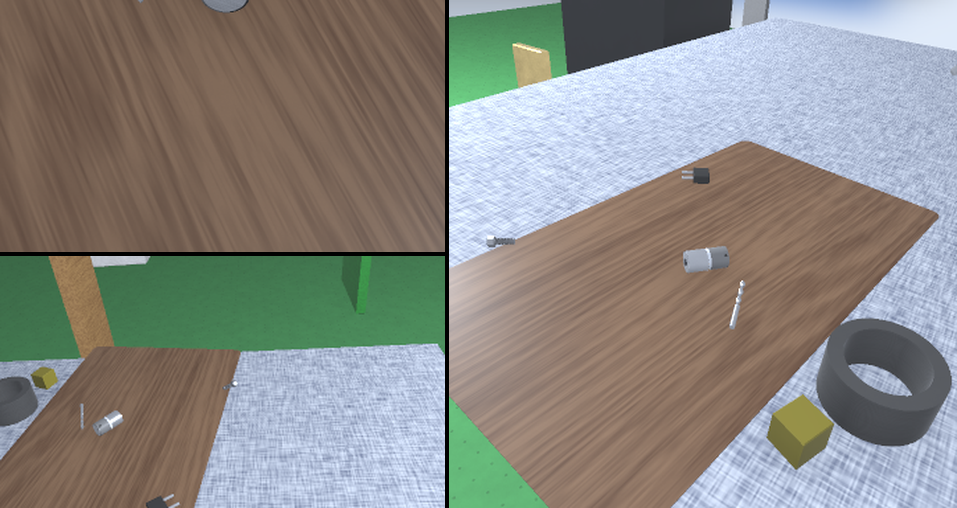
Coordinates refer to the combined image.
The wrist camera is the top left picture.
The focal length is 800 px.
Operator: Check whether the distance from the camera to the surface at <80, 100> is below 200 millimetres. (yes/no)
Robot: no
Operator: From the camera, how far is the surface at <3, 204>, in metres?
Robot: about 0.324 metres
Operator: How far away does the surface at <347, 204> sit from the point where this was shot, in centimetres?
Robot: about 38.4 centimetres
